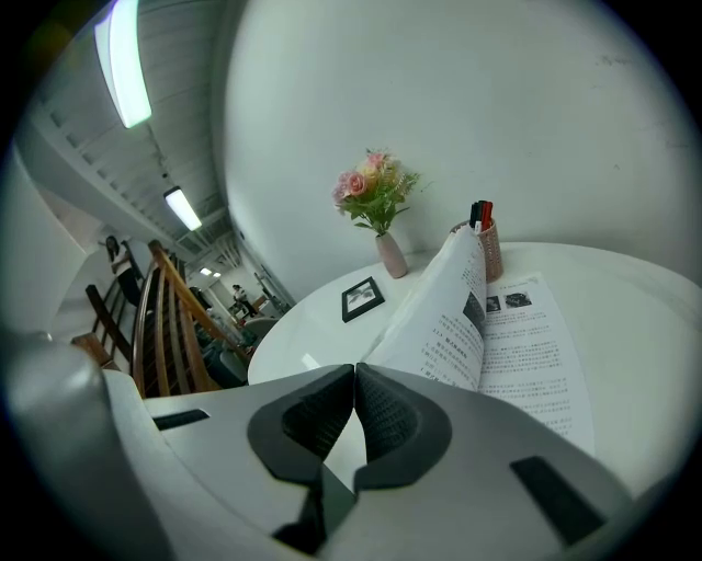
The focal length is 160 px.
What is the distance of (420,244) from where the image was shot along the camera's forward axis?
0.494 metres

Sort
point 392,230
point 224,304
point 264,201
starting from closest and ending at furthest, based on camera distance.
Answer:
point 392,230
point 264,201
point 224,304

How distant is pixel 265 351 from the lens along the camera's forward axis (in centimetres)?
52.4

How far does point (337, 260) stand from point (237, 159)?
3.841 ft

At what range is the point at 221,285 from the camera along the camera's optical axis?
3.258 metres

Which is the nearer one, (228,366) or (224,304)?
(228,366)

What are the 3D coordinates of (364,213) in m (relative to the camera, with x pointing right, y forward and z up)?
(0.026, 0.370, 0.164)

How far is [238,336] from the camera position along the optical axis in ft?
9.298

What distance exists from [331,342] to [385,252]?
26.0 centimetres

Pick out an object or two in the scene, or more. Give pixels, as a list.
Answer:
- sheet (445,319)

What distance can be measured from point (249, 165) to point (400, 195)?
1.176m

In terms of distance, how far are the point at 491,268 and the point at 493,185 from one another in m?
0.193

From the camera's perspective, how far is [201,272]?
3.063 metres

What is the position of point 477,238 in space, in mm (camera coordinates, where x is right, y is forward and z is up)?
(187, 212, 68)

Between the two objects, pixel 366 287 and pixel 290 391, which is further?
pixel 366 287

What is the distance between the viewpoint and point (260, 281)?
3449 millimetres

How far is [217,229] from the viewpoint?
9.200 ft

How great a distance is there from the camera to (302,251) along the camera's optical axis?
3.730 feet
